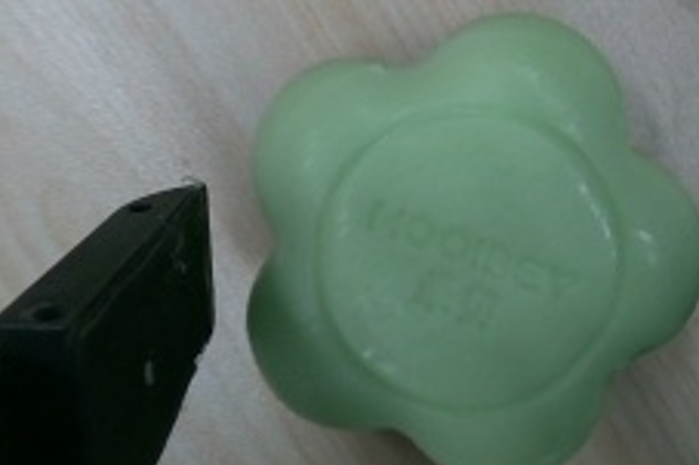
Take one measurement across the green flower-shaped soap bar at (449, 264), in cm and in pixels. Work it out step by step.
Actual span: about 6.0 cm
Edges: (252, 321), (684, 197)
Apparent span = sqrt((684 - 252)^2 + (321 - 197)^2) = 449 px
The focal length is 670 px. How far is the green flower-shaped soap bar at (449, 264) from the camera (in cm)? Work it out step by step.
Depth = focal length * actual span / apparent span = 670 * 6.0 / 449 = 9.0 cm
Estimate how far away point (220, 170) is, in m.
0.12
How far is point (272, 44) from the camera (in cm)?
11.6
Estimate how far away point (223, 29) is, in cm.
11.6
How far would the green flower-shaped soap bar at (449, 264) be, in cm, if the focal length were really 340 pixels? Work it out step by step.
Depth = focal length * actual span / apparent span = 340 * 6.0 / 449 = 4.5 cm
